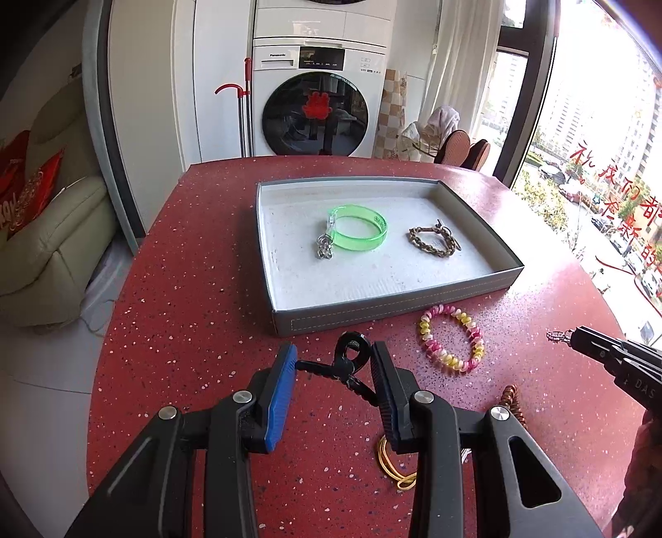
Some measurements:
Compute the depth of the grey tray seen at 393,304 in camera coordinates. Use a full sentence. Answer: Along the camera's viewing axis, the grey tray seen at 393,304 is 20.7 cm out.
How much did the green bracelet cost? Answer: I can't tell what the green bracelet cost just from looking at it.
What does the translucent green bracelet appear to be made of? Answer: Its band looks like plastic, with a metal-looking charm attached.
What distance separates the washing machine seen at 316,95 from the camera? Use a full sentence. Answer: Seen from the camera, the washing machine seen at 316,95 lies at a depth of 89.1 cm.
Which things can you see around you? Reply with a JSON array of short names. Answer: ["red speckled table", "tray", "green bracelet", "brown bracelet", "pink and yellow beaded bracelet", "gold-coloured bands", "black gripper jaws", "washing machine", "armchair", "red cushion", "curtain", "window"]
